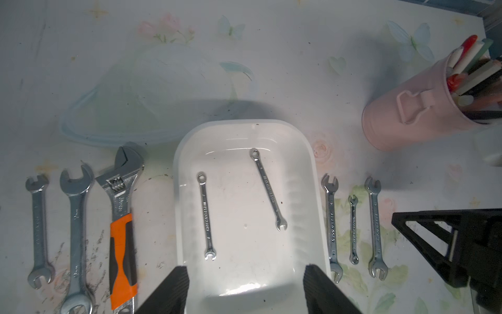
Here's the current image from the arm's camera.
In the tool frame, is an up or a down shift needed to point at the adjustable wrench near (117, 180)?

down

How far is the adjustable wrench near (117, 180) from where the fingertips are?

21.0 centimetres

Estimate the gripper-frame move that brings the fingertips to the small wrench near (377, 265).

right 20.8 centimetres, down 16.6 centimetres and forward 11.9 centimetres

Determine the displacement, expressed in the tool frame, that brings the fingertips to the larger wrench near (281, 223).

right 5.3 centimetres, down 10.0 centimetres and forward 13.6 centimetres

